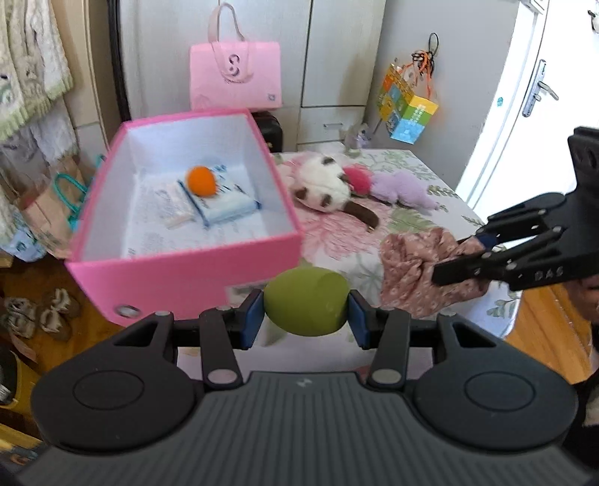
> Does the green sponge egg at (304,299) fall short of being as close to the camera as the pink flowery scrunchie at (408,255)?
no
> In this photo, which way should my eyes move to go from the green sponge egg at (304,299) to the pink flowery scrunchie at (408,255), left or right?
right
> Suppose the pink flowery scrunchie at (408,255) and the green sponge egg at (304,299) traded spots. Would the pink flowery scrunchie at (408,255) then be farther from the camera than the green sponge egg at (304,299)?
no
